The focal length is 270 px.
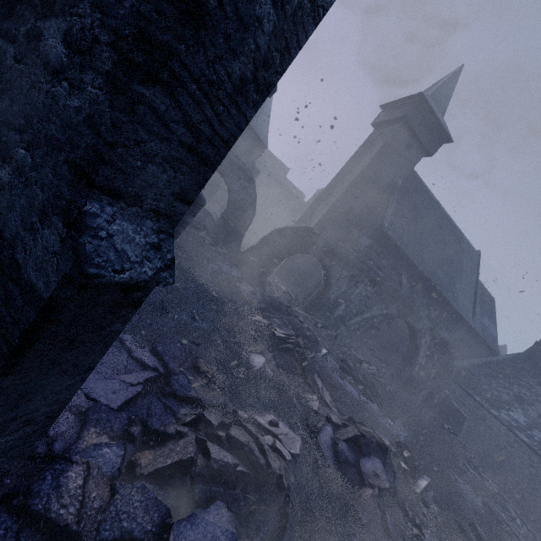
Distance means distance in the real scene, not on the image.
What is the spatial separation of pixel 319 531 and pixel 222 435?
172cm

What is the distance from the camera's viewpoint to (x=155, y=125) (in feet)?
4.14

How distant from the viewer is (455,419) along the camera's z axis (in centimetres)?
1706

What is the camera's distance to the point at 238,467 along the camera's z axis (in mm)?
2910

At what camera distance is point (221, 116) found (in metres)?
1.51

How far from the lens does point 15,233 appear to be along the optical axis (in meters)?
1.33

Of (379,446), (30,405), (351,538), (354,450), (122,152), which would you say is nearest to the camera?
(122,152)

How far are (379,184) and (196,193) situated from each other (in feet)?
66.7

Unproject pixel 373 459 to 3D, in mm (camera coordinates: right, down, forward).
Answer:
(2039, 3751, 5371)

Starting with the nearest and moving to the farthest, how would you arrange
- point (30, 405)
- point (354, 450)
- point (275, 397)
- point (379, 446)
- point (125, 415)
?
point (30, 405) → point (125, 415) → point (275, 397) → point (354, 450) → point (379, 446)

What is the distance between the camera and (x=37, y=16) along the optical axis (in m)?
1.42

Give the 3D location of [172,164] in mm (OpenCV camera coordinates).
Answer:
(-534, -575, 1466)

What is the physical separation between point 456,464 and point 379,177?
658 inches

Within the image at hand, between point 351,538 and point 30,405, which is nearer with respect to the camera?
point 30,405

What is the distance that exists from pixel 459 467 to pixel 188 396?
1344 cm

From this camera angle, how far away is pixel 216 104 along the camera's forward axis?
4.71 feet

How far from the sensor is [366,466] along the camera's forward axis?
5.19 meters

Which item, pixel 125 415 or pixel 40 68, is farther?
pixel 125 415

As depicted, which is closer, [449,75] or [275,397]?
[275,397]

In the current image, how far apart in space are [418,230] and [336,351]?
13204mm

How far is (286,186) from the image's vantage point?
44.1m

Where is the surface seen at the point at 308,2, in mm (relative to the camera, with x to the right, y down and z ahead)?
(207, -1444, 1455)

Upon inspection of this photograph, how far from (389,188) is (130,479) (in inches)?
829
